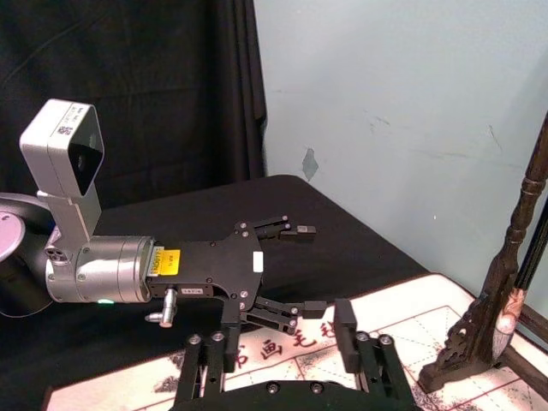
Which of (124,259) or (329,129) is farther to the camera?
(329,129)

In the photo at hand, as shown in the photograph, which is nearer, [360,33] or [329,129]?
[360,33]

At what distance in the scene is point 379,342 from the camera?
136mm

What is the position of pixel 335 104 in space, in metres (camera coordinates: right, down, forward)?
(0.112, -0.179, 0.594)

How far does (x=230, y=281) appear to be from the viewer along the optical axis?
0.907ft

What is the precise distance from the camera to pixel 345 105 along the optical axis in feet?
1.861

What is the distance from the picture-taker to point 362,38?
1.612 ft

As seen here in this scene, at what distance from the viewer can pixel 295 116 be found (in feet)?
2.411

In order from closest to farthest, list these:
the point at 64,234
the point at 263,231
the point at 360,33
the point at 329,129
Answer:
1. the point at 64,234
2. the point at 263,231
3. the point at 360,33
4. the point at 329,129

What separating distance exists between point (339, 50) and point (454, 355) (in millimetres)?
462

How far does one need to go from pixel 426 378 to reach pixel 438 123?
0.285 m

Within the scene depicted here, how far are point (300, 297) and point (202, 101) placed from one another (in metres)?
0.616

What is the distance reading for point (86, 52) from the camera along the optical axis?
699mm

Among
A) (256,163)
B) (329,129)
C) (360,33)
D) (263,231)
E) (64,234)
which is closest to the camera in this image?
(64,234)

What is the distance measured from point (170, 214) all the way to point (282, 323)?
0.456 m

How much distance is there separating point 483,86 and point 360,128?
211 mm

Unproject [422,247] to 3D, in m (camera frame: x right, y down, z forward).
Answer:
(0.214, 0.060, 0.477)

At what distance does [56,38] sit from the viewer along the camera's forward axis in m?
0.662

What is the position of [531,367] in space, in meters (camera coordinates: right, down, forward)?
(0.204, 0.128, 0.263)

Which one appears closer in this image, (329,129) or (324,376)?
(324,376)

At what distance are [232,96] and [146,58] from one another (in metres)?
0.210

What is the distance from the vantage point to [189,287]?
10.98 inches

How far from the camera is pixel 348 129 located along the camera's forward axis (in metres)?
0.578
